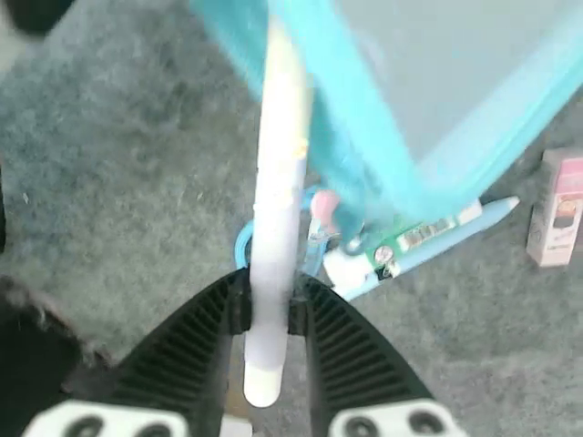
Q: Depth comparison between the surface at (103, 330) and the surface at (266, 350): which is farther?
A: That would be the surface at (103, 330).
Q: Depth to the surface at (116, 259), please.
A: Approximately 23.3 cm.
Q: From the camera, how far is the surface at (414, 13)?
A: The camera is 17.8 cm from the surface at (414, 13).
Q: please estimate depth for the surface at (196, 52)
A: It's roughly 18.7 cm from the lens.
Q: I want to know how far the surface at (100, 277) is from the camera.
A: The depth is 23.8 cm.
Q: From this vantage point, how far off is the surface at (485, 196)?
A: Looks like 21.7 cm.
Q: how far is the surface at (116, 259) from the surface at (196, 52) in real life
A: Just about 12.3 cm.
